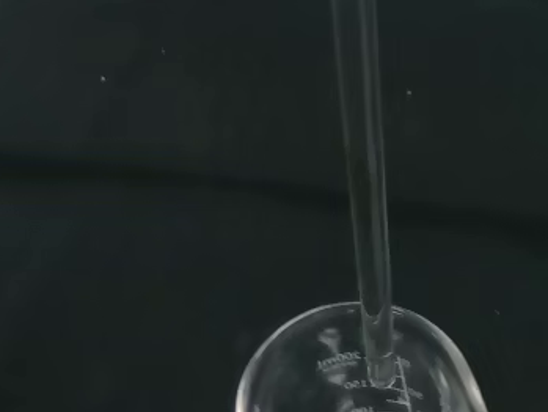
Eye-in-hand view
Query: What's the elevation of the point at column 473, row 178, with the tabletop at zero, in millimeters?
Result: 0 mm.
